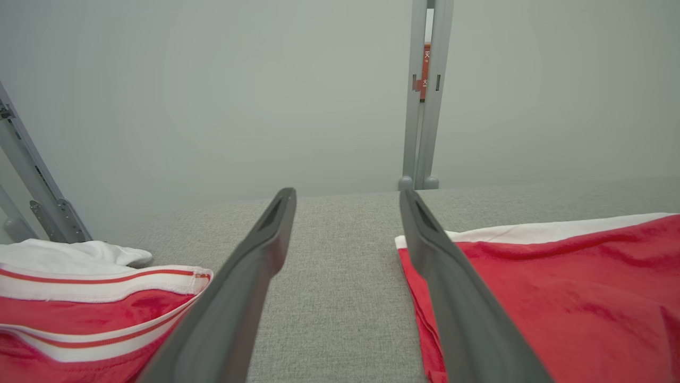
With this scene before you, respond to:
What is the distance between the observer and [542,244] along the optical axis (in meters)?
0.239

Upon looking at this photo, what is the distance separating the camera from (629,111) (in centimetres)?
61.4

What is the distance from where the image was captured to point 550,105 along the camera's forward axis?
0.605 metres

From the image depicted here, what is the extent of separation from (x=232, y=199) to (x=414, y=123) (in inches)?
20.66

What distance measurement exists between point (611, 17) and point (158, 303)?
2.985 feet

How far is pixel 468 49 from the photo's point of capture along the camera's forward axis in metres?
0.550

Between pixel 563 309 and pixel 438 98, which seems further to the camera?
pixel 438 98

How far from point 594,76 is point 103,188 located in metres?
1.281

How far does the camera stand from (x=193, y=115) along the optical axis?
61.1 cm

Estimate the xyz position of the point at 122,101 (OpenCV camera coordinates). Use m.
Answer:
(-0.511, -0.190, 0.591)

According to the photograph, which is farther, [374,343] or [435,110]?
[435,110]

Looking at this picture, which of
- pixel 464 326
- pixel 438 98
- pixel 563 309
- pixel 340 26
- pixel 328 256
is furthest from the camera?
pixel 438 98

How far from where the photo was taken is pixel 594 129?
2.078 ft

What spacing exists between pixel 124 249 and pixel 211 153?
1.354 feet

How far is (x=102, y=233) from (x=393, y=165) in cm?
90.2

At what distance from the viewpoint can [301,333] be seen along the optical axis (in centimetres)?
20.3

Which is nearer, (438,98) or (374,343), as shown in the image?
(374,343)

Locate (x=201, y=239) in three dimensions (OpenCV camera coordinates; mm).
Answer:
(-173, 70, 321)

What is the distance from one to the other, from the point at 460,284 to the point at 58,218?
110.1cm

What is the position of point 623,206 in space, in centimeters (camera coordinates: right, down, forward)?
(37.9, 3.1, 32.9)

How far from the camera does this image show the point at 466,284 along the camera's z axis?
0.067m

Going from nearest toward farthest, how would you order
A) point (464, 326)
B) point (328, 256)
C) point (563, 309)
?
point (464, 326) < point (563, 309) < point (328, 256)

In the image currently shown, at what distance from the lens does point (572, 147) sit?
0.656 metres
